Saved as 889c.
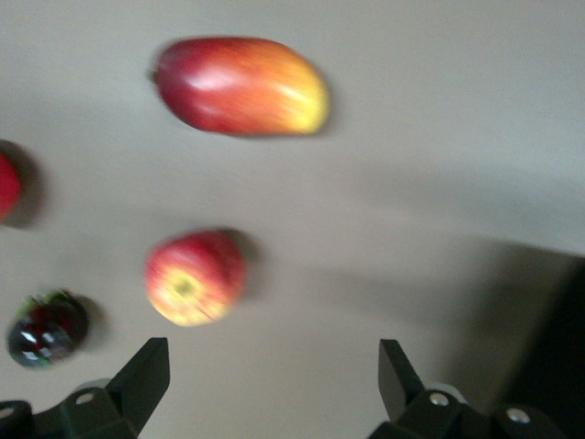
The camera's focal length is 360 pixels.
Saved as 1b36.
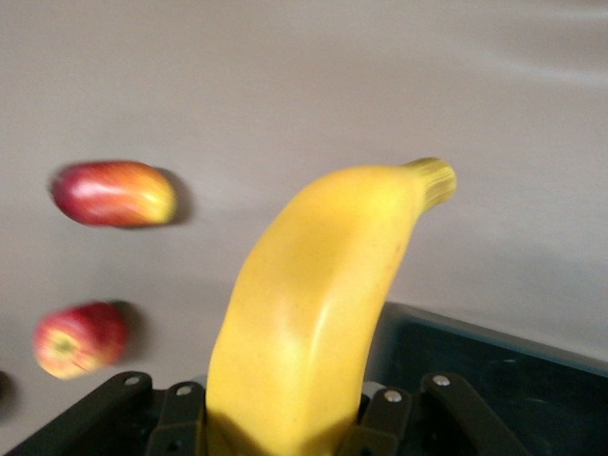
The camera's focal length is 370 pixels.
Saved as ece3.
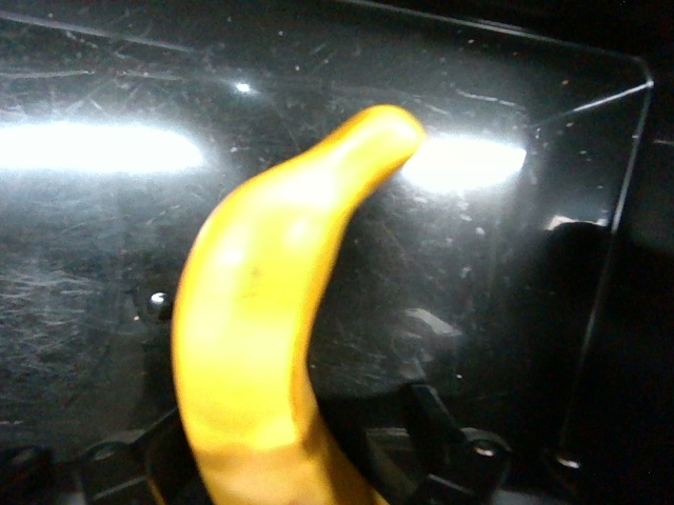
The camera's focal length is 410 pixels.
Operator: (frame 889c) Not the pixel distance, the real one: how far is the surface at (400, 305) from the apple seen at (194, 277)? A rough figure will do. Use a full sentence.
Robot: A straight line from the surface at (400, 305) to the apple seen at (194, 277) would be 17 cm long.
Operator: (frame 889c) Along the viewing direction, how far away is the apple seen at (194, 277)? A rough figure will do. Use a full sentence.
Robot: The camera is separated from the apple seen at (194, 277) by 25 cm.
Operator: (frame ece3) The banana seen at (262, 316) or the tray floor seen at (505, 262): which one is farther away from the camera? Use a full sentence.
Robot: When the banana seen at (262, 316) and the tray floor seen at (505, 262) are compared by camera distance, the farther is the tray floor.
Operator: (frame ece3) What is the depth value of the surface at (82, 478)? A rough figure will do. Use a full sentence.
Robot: The camera sees the surface at (82, 478) at a depth of 10 cm.
